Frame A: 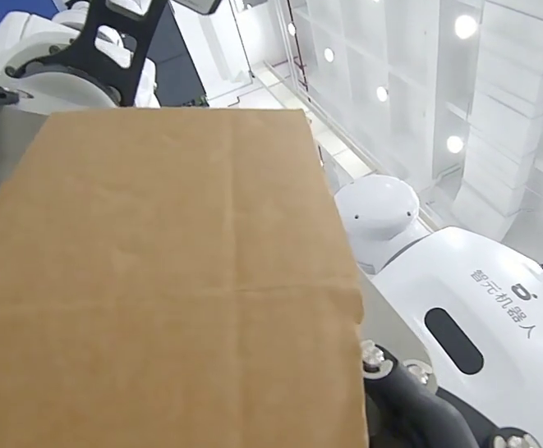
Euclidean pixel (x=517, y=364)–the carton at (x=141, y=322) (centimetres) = 34
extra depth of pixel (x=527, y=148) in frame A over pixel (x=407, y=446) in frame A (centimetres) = 391
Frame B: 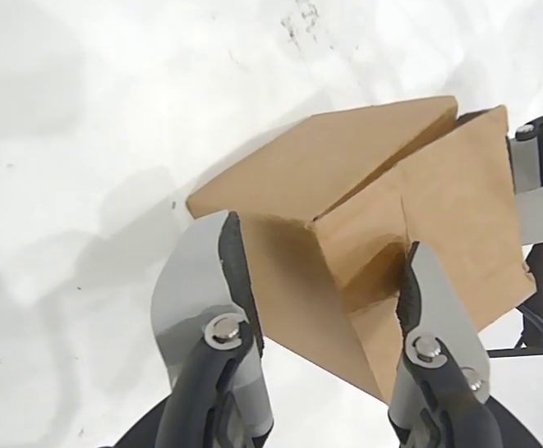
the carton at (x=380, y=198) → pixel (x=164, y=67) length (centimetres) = 10
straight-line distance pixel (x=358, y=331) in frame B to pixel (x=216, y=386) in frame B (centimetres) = 5
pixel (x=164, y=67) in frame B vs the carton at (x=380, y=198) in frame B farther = pixel (x=164, y=67) in frame B
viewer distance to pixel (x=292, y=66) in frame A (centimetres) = 823
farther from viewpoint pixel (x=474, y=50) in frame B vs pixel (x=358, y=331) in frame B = pixel (x=474, y=50) in frame B
